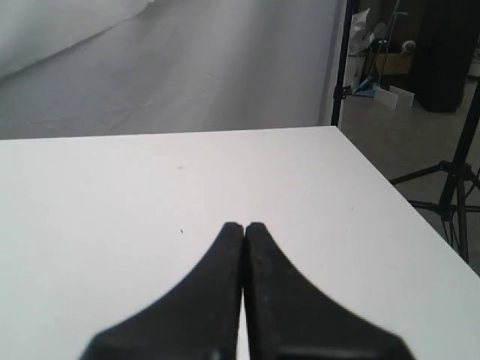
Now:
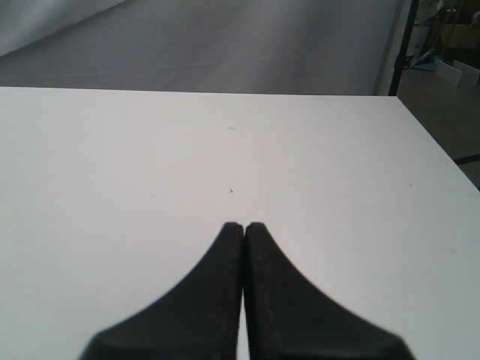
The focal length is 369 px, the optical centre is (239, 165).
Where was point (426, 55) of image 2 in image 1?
[364, 82]
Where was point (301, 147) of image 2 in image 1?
[250, 181]
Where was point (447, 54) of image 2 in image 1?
[383, 80]
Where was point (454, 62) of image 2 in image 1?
[390, 87]
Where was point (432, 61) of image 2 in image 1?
[370, 88]
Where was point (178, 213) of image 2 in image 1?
[128, 261]
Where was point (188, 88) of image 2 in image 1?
[139, 128]
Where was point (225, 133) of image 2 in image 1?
[174, 173]
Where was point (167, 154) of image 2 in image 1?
[115, 200]
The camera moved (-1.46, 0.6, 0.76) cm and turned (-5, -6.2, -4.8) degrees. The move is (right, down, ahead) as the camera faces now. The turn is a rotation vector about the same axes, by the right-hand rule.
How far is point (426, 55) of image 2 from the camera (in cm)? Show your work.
Same point in image 1: (364, 82)
Lens distortion: small
With the camera's turn undone = (364, 82) rotated by (5, 6.2, 4.8) degrees = (422, 56)
Shift in x = 422 - 426 = -4 px, too small to triangulate
Depth by eye ≈ 315.1 cm
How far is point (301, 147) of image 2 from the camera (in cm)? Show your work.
Same point in image 1: (250, 181)
Lens distortion: small
With the camera's turn undone = (250, 181) rotated by (5, 6.2, 4.8) degrees = (290, 151)
Shift in x = 290 - 301 = -11 px
Pixels from centre = 290 - 239 = 51 px
Depth = (focal length * move right - pixels from centre * move ahead) / shift = (369 * (-1.46) - 51 * 0.76) / (-11) = (-538.74 - 38.76) / (-11) = -577.5 / (-11) = 52.5 cm
